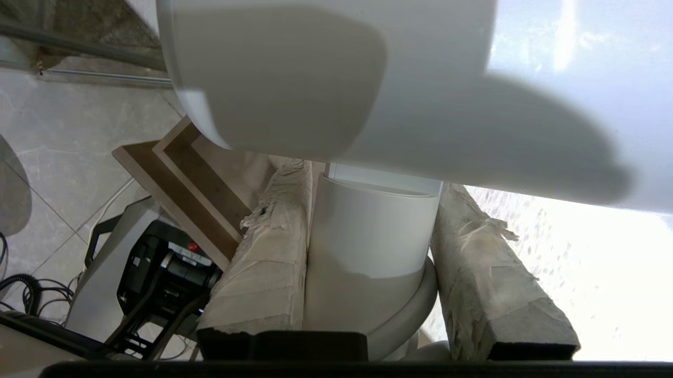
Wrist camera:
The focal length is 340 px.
(1) Hey, which is nearer the camera, the point at (99, 118) or the point at (207, 235)?
A) the point at (207, 235) B) the point at (99, 118)
Solution: A
(2) How far is the point at (114, 316) from me, looking through this camera?
A) 91cm B) 10cm C) 21cm D) 44cm
Solution: A
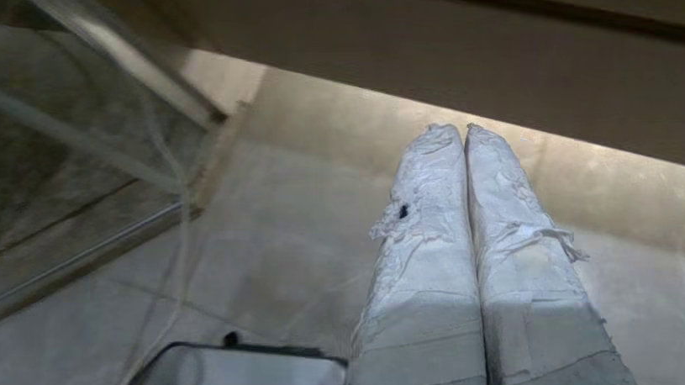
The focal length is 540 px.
(3) Hey, which is nearer the camera, the pale floor tiles at (672, 308) or the point at (55, 214)?
A) the point at (55, 214) B) the pale floor tiles at (672, 308)
Solution: B
(4) How far is the point at (7, 206) from me, looking through this camera?
A) 111cm B) 233cm C) 487cm D) 1019cm
Solution: A
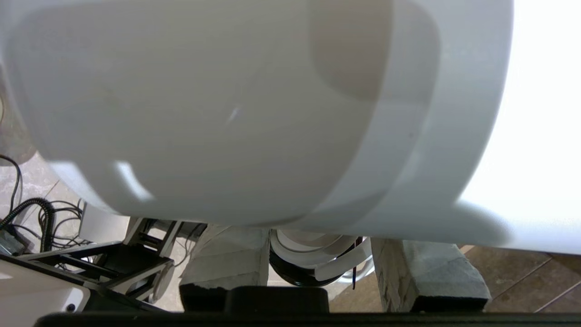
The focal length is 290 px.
(5) Hey, which is nearer the camera, the point at (38, 245) or the point at (525, 282)?
A) the point at (38, 245) B) the point at (525, 282)
Solution: B
(6) How far is the point at (521, 300) from me, looking through this camera?
A) 47cm B) 73cm
Solution: B
